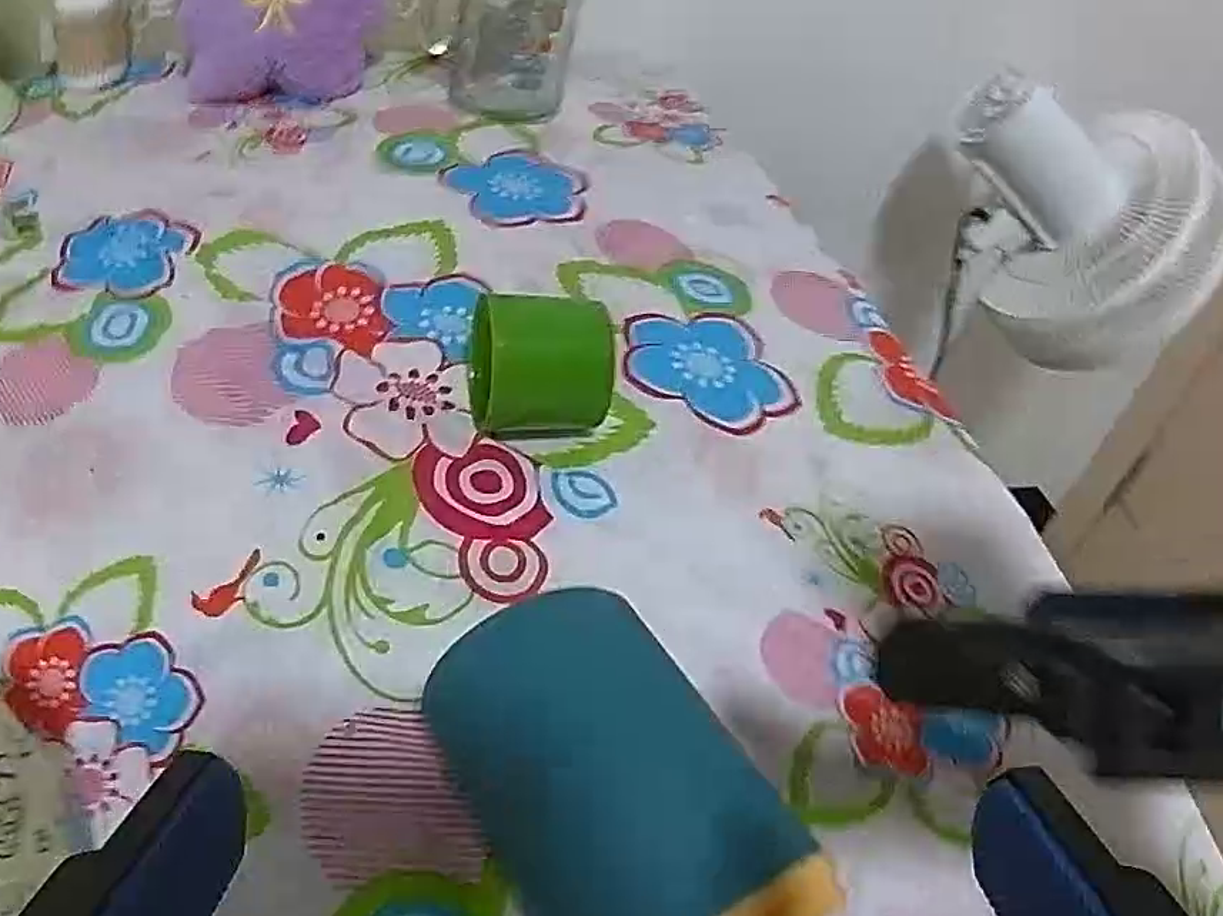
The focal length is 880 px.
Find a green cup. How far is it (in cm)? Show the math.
Pixel: (543, 358)
Edges: (543, 296), (543, 435)
Apparent size = 435 - 296 = 139 px
True size: about 5.1 cm
Depth = focal length * true size / apparent size = 880 * 5.1 / 139 = 32.3 cm
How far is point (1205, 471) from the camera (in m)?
1.075
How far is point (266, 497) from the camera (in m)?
0.291
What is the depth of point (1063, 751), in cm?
27.9
